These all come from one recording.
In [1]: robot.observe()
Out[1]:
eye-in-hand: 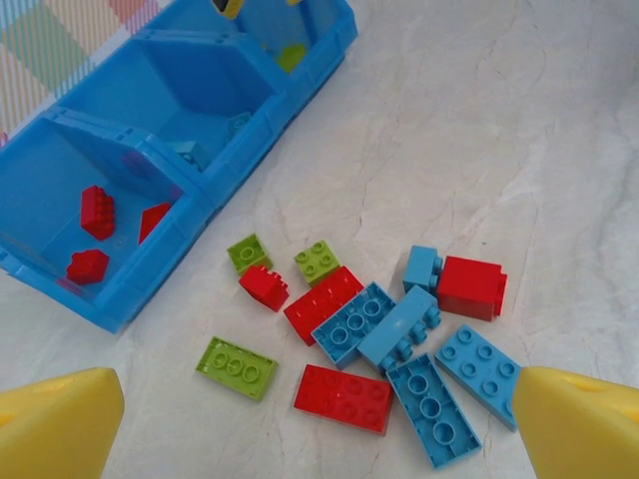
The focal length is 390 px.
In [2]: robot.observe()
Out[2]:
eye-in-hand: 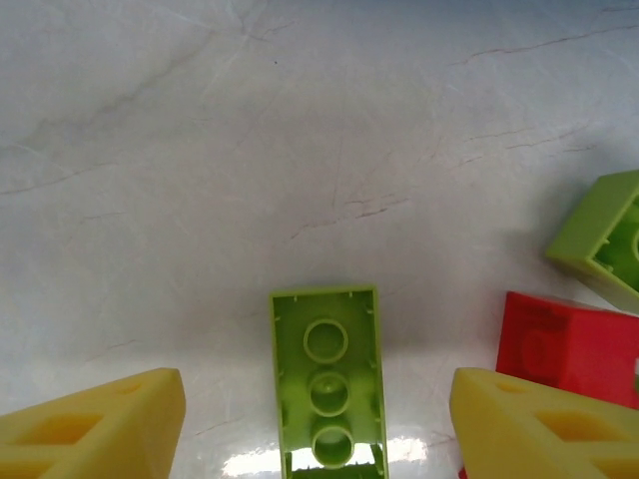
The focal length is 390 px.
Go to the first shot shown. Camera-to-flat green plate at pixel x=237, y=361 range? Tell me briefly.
318 millimetres or so.

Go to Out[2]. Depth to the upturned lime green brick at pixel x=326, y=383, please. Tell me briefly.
116 millimetres from the camera.

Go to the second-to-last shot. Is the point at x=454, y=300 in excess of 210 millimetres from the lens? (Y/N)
Y

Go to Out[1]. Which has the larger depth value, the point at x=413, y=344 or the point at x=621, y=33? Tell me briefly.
The point at x=621, y=33, it's more distant.

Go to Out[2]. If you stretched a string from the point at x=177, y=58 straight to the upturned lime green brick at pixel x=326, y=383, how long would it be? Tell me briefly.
About 111 millimetres, straight-line.

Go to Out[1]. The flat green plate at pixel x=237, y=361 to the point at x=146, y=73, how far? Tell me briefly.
My estimate is 417 millimetres.

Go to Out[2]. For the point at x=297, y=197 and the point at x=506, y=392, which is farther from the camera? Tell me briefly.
the point at x=297, y=197

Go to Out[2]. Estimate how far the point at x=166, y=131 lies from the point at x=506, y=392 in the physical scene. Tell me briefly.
117 millimetres or so.

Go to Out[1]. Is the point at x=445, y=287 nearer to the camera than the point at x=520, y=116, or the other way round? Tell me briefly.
Looks like the point at x=445, y=287.

